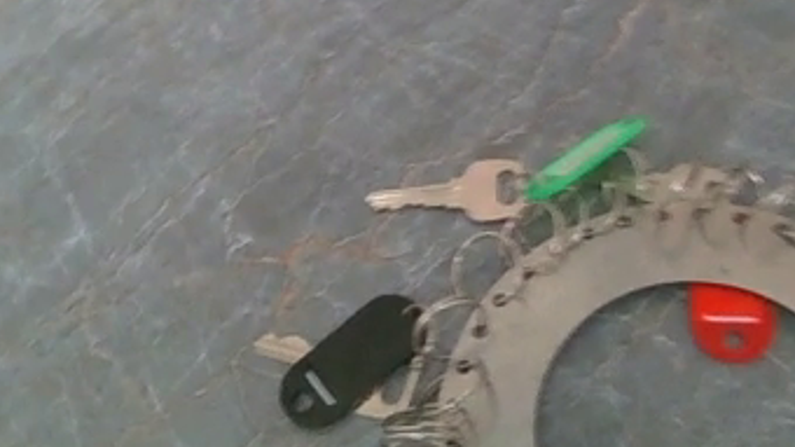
Which direction, right or left as seen by the camera, moves the black key near <349, 361> horizontally farther from the red key near <723, 321>? Answer: left
Scanning the image like a line of English text, which would you come to first, the black key near <349, 361> or the red key near <723, 321>? Answer: the black key
Assuming x increases rightward, does the green key near <585, 157> have a smaller x-coordinate than the image's centre pixel? Answer: no
